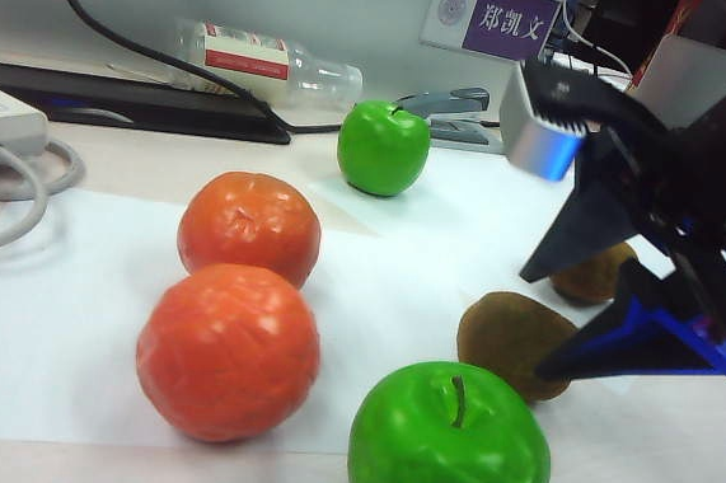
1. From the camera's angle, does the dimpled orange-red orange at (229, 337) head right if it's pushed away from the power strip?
Yes.
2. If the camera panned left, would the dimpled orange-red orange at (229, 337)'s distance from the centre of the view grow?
No.
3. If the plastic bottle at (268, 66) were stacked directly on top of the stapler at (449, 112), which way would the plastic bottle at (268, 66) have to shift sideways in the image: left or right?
Right.
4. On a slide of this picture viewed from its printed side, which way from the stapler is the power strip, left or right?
Left.
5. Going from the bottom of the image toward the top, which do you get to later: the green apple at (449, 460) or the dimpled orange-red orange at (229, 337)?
The dimpled orange-red orange.
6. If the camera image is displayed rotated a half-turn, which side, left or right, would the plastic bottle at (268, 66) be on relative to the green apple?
Right.
